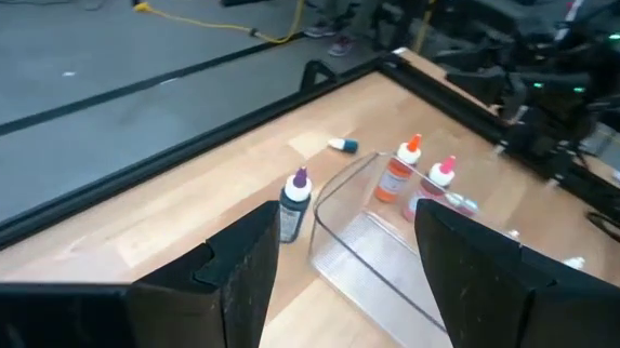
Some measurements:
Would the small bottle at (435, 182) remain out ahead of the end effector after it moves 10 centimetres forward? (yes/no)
yes
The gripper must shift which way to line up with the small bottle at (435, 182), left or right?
Right, judging by the image.
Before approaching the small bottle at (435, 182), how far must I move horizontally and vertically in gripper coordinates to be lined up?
Move 15.4 centimetres to the right and 12.9 centimetres down.
